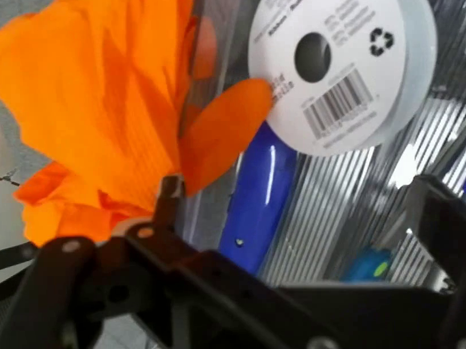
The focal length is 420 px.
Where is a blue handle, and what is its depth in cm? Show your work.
Location: (258, 201)
Endpoints: (234, 191), (285, 205)
Apparent size = √((285 - 234)² + (205 - 191)²) = 53 px
True size ≈ 2.8 cm
Distance from the camera = focal length · true size / apparent size = 420 · 2.8 / 53 = 22.2 cm
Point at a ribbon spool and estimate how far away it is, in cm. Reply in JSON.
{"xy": [360, 72], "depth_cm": 16.3}
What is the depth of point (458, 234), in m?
0.13
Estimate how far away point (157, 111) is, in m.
0.17
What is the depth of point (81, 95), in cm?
16.6
